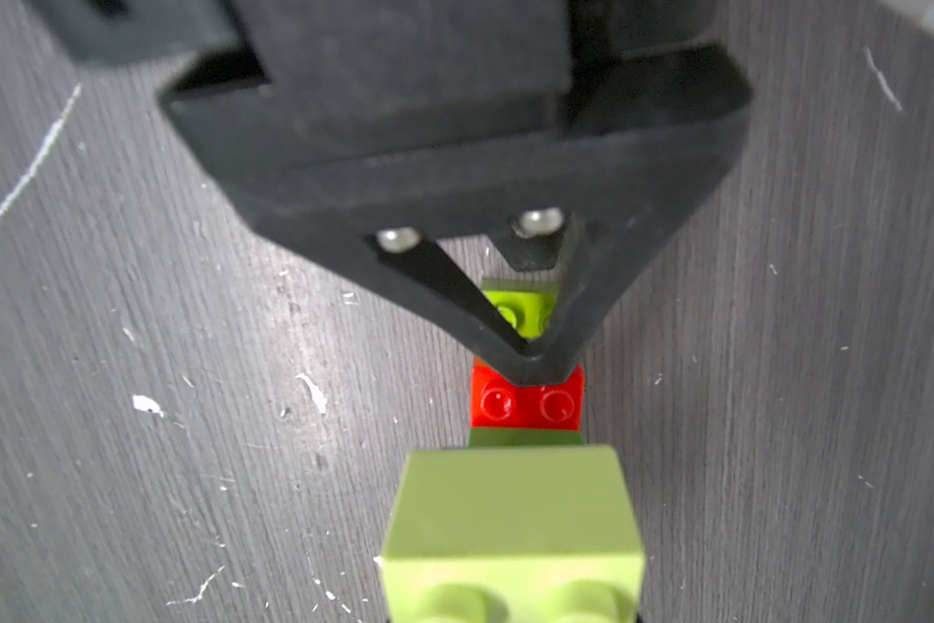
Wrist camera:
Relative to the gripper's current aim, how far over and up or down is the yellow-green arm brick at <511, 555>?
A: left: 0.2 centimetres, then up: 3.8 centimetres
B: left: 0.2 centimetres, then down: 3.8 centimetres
A
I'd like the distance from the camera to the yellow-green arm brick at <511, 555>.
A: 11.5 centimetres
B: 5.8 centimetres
B
